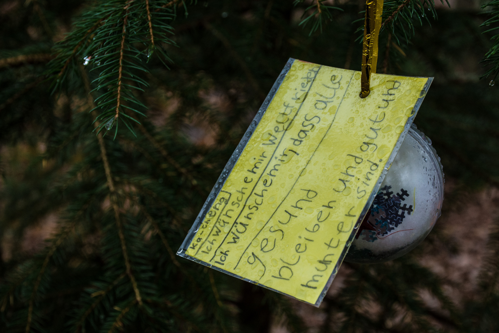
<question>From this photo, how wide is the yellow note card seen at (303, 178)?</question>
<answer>~3.6 inches</answer>
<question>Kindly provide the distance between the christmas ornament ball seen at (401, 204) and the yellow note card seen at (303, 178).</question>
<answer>~2.7 inches</answer>
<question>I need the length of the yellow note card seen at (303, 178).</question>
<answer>~6.3 inches</answer>
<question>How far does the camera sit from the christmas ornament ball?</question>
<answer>~10.3 inches</answer>
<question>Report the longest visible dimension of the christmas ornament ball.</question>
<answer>~3.6 inches</answer>
